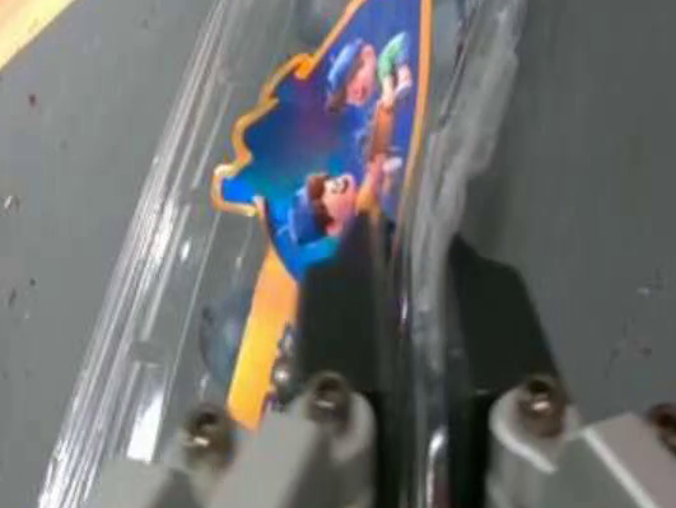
Q1. How far into the scene is the spot at pixel 619,358, counting from the camera?
A1. 4.5 in.

Q2. Report the depth value at the spot at pixel 108,271.
A2. 9.2 in.

Q3. What's the distance from my viewpoint to the spot at pixel 173,310?
A3. 7.8 in.

Q4. What's the distance to the spot at pixel 511,345 from the camera position?
A4. 3.9 in.

Q5. Tell me how far into the scene the spot at pixel 534,275 sits, measured from the camera.
A5. 5.1 in.

Q6. Depth ordering question: the spot at pixel 236,71 in front of the spot at pixel 579,287 relative to the camera?
A6. No.

Q7. Using depth, how far is the spot at pixel 534,275 from the spot at pixel 619,358?
A7. 0.9 in.

